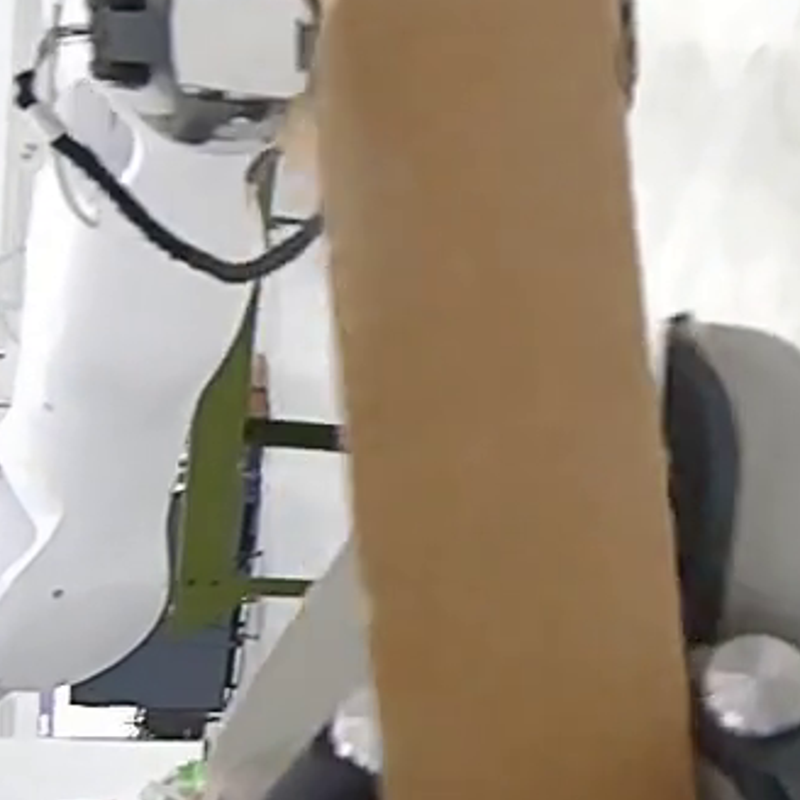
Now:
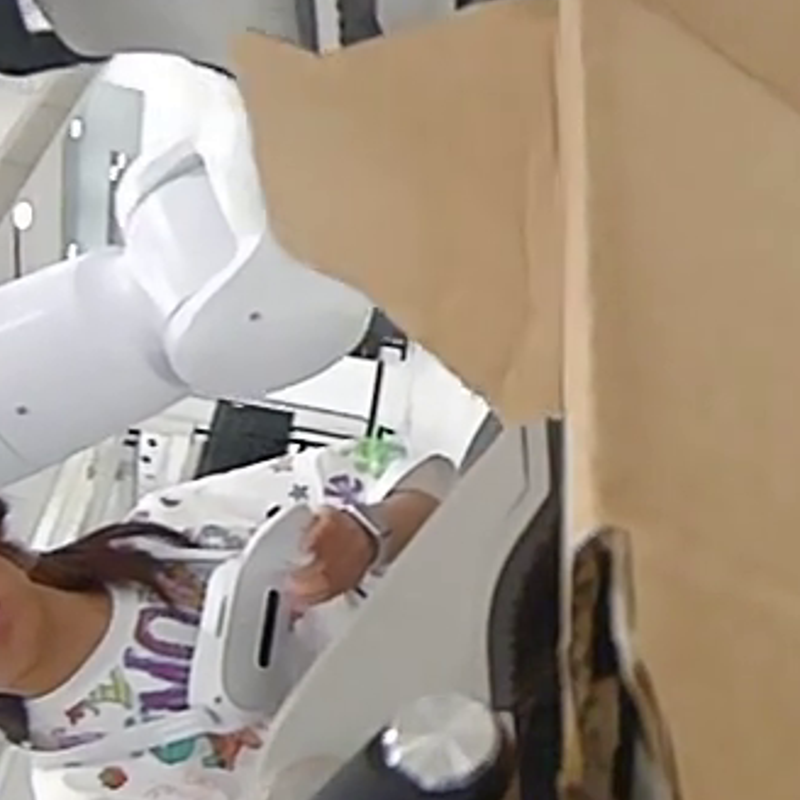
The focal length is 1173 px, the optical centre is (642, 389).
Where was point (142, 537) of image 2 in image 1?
out of view
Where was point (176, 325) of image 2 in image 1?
out of view
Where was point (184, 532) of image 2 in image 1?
out of view
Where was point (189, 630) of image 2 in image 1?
out of view
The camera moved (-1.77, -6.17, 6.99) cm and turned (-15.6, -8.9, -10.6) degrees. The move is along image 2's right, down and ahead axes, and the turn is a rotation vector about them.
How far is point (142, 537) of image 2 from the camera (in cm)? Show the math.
Match in image 1: out of view, so can't triangulate
Estimated depth ~ 102.1 cm
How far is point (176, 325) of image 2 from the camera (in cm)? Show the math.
Match in image 1: out of view, so can't triangulate
Estimated depth ~ 50.7 cm
